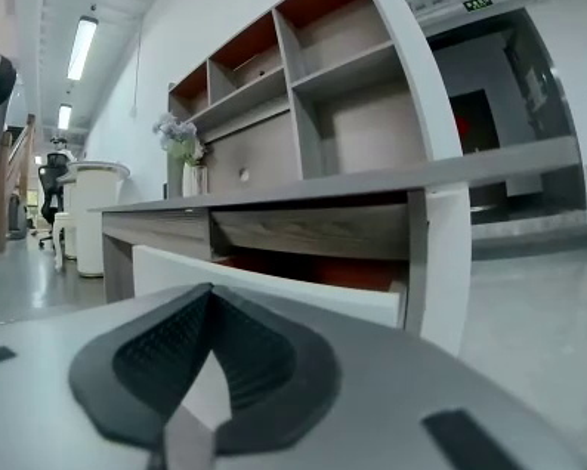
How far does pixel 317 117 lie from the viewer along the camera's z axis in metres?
0.553

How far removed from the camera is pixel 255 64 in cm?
63.1

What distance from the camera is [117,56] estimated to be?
164.4 cm

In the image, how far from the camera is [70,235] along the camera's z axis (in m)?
1.248

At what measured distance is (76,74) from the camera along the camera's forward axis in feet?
4.439

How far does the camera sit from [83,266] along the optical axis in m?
0.996

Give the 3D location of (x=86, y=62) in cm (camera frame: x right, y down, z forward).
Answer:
(-258.8, -216.7, 149.4)

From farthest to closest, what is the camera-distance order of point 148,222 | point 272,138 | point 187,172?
point 187,172, point 272,138, point 148,222

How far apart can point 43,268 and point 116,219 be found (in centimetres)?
141.9

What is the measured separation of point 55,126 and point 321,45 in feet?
17.245

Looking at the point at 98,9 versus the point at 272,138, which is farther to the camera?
the point at 98,9

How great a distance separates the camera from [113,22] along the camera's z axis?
3.771ft

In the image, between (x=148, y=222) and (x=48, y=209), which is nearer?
(x=148, y=222)

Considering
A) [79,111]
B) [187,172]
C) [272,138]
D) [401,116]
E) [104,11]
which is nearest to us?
[401,116]

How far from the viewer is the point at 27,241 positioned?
5.410 feet

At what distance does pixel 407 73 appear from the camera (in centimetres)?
33.1

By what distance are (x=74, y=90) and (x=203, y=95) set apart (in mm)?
3497

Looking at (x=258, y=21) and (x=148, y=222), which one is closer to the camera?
(x=148, y=222)

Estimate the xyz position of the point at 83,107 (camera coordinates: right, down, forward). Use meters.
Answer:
(-3.603, -2.124, 2.336)

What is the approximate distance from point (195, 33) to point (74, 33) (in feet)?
6.964

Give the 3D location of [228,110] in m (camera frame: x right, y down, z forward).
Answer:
(-0.196, -0.403, 0.628)

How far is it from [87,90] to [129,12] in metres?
1.811

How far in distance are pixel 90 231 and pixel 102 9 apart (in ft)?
7.622
